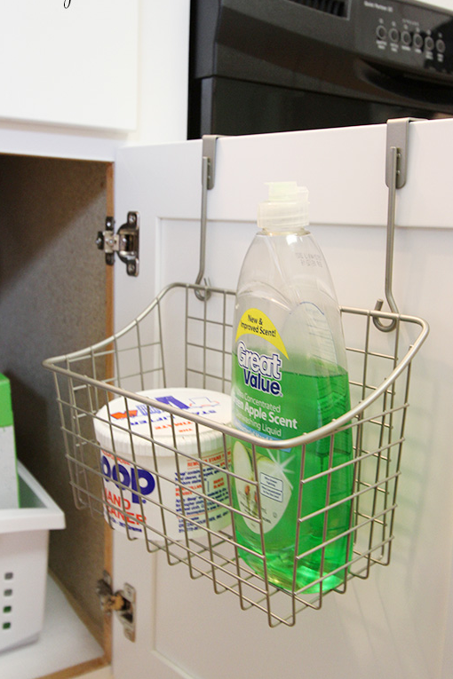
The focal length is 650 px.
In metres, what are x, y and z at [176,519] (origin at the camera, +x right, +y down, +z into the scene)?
(-0.04, 0.15, 0.53)

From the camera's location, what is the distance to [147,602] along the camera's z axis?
793 millimetres

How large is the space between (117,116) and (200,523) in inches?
17.6

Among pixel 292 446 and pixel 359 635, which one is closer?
pixel 292 446

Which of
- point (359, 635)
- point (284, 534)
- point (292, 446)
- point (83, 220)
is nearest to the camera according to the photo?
point (292, 446)

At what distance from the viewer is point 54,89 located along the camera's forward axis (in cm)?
67

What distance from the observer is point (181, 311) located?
0.70m

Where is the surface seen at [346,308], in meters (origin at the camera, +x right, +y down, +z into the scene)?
(0.09, -0.02, 0.52)

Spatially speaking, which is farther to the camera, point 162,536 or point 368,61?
point 368,61

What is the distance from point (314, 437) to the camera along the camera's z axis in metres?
0.39

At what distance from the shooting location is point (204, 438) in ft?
1.69

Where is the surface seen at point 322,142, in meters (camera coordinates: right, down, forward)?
(0.08, -0.16, 0.52)

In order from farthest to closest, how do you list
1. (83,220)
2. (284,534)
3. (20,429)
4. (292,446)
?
(20,429), (83,220), (284,534), (292,446)

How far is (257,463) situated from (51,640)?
67 centimetres

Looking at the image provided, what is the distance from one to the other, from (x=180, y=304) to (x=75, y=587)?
59 cm

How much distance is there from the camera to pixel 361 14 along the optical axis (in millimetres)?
767

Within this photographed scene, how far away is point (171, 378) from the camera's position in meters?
0.72

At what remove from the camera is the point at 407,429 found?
0.50 metres

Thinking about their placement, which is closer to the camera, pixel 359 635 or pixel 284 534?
pixel 284 534

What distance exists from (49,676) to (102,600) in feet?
0.43

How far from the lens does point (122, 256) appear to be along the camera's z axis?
77cm

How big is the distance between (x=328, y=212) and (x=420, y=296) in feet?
0.35
